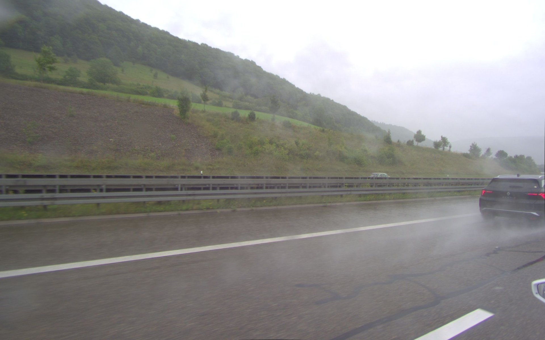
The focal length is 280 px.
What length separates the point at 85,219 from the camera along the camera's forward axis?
331 inches

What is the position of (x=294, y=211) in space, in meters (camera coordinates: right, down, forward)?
(0.88, 1.69, 12.44)

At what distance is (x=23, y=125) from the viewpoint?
3082cm

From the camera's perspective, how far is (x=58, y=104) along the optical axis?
37.8m

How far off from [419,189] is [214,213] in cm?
1349

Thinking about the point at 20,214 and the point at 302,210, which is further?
the point at 302,210

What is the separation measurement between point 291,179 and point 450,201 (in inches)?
257

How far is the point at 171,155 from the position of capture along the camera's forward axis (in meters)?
33.7

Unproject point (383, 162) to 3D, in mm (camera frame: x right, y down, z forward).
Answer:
(21661, -1861, 55488)

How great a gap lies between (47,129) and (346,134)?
54165mm

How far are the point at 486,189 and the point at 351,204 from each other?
719 centimetres

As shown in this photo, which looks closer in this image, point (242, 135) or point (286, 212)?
point (286, 212)

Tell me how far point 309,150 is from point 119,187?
124 feet

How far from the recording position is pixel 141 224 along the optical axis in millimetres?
9392

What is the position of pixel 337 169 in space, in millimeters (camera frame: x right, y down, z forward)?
(10196, -441, 45264)

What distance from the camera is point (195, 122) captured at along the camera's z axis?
45.7m

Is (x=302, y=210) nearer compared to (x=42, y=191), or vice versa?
(x=42, y=191)

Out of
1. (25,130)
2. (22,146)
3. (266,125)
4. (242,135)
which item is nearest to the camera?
(22,146)

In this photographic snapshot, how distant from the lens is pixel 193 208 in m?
10.0

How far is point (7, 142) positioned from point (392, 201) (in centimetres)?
3516

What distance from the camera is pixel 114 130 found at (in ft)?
117

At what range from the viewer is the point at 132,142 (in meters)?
34.3

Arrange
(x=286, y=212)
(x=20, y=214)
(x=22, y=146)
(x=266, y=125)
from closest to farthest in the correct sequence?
(x=20, y=214) → (x=286, y=212) → (x=22, y=146) → (x=266, y=125)
